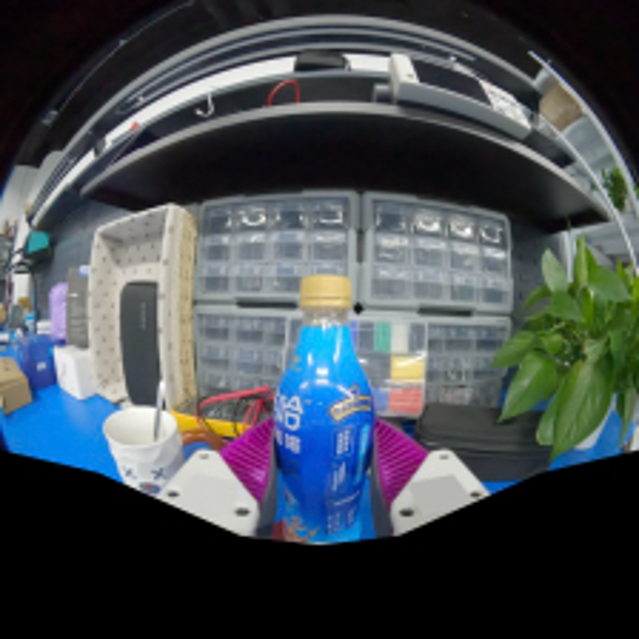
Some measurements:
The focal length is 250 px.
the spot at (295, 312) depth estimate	0.420 metres
